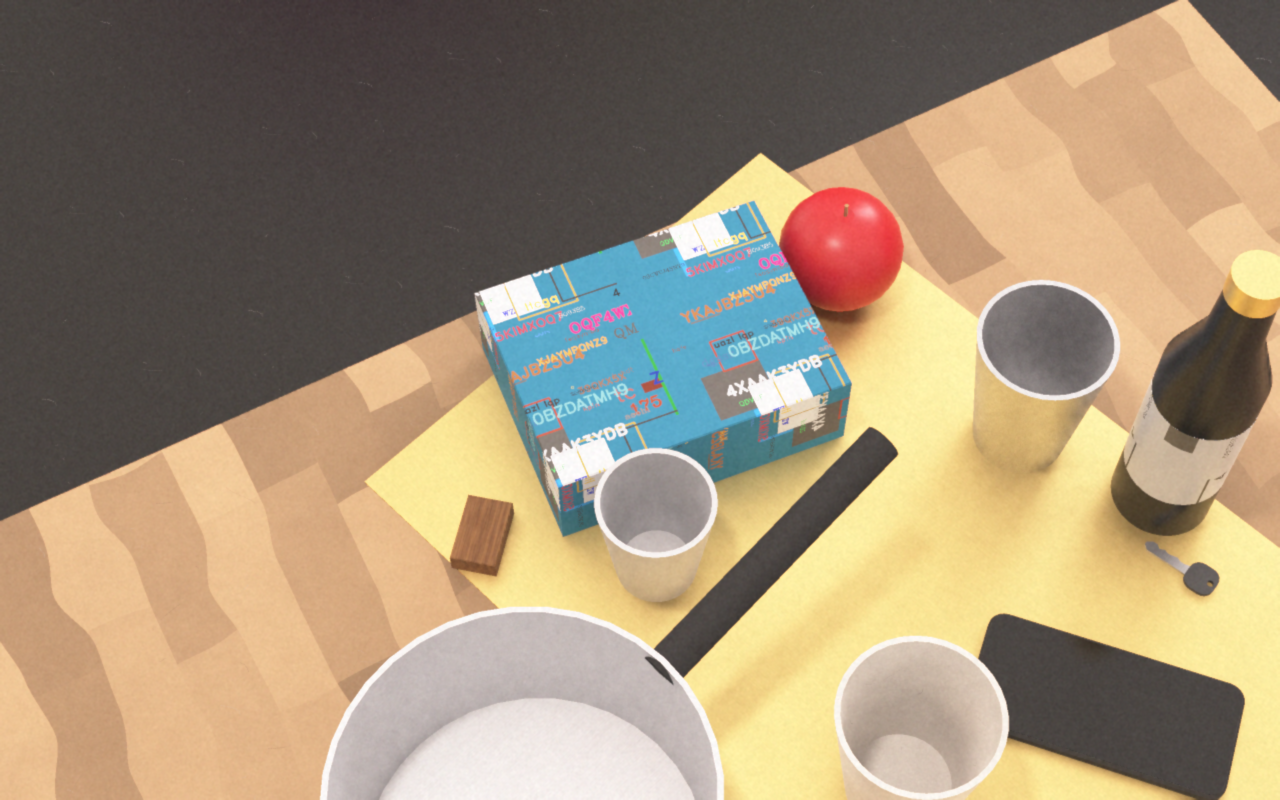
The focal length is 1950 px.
> Estimate the real-world distance between the bottle at pixel (x=1201, y=405) and the block at pixel (x=482, y=535).
41.5 cm
> what depth is the phone at pixel (x=1114, y=707) at
109.8 cm
> What distance is the block at pixel (x=482, y=535) from the camera at?
115.1 cm
> Roughly how far is the cup at pixel (x=656, y=519) from pixel (x=507, y=270) in the actual scene?
95.2 cm
> How far from pixel (x=255, y=229) is the phone at pixel (x=1114, y=707)?
126.4 cm
> At what distance from the camera does the bottle at pixel (x=1201, y=405) appear?
104.1 cm
> Checking: how far is pixel (x=640, y=781) from pixel (x=694, y=267)?
31.2 cm
